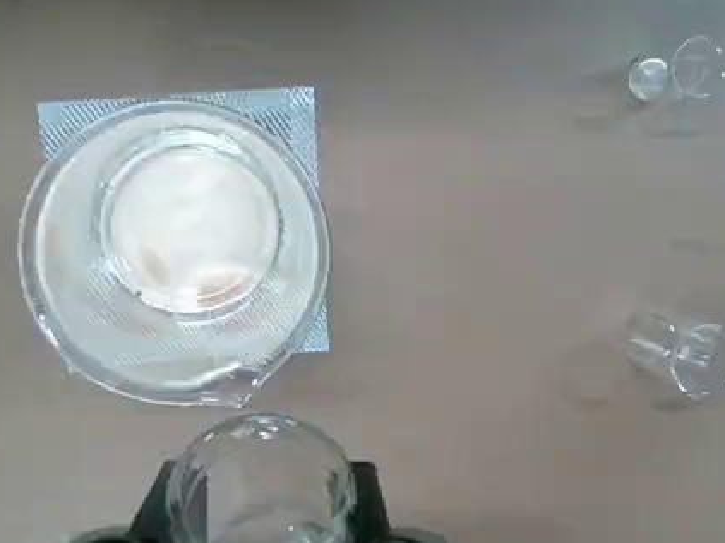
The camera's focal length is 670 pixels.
Input: Compute the depth of the conical flask seen at <261, 513> in camera coordinates. A rough figure will do.
Output: 14 cm
Input: whats closer to the camera pixel <672, 343> or pixel <251, 451>
Output: pixel <251, 451>
Input: Pixel <216, 497> vs pixel <712, 485>, which is nearer the lens?
Output: pixel <216, 497>
Input: What is the depth value of pixel <653, 173>? A rough figure will do.
Output: 50 cm
Input: What's the depth of pixel <419, 381> in this frame? A rough figure will do.
Output: 49 cm
Input: From where this photo was taken, how far away is pixel <491, 465>? A rough figure will do.
Output: 51 cm
